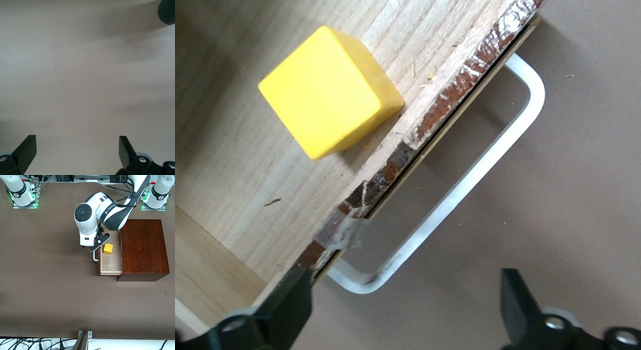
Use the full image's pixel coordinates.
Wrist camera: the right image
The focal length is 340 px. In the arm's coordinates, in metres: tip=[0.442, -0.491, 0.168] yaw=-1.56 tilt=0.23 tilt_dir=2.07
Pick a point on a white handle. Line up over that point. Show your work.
White handle: at (484, 165)
Spot straight below the gripper: (422, 248)
Gap right in the picture: about 0.036 m
Gap up in the picture: about 0.049 m
Picture right, in the arm's axes = (cos(yaw), sin(yaw)) = (cos(-1.56), sin(-1.56)) = (0.011, -1.000)
Picture up, in the arm's axes = (-sin(yaw), cos(yaw)) = (1.000, 0.011)
Move = gap right * picture right + gap up * picture up = 0.036 * (0.011, -1.000) + 0.049 * (1.000, 0.011) = (0.049, -0.035) m
New position = tip + move = (0.442, -0.491) + (0.049, -0.035) = (0.491, -0.526) m
Distance to move = sqrt(0.049^2 + (-0.035)^2) = 0.060 m
Lined up before moving (within 0.02 m)? 0.060 >= 0.02, so no
